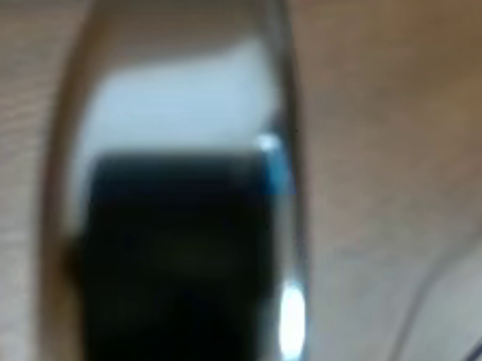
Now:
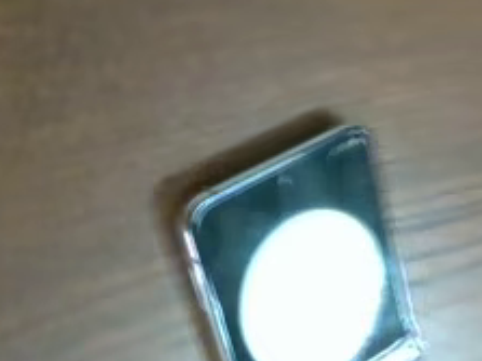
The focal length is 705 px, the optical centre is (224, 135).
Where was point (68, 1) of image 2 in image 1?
out of view
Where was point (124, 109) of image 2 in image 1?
out of view
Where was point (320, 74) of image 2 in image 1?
out of view
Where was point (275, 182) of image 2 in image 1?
out of view
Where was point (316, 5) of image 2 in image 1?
out of view
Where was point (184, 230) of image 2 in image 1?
out of view
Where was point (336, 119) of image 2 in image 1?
out of view
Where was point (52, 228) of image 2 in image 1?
out of view
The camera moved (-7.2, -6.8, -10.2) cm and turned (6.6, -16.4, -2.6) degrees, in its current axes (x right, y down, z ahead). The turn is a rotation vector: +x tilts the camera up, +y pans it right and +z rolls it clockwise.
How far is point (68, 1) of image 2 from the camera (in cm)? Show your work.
In image 1: out of view, so can't triangulate
Depth ~ 18.5 cm
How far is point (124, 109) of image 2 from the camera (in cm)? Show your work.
In image 1: out of view, so can't triangulate
Depth ~ 19.5 cm
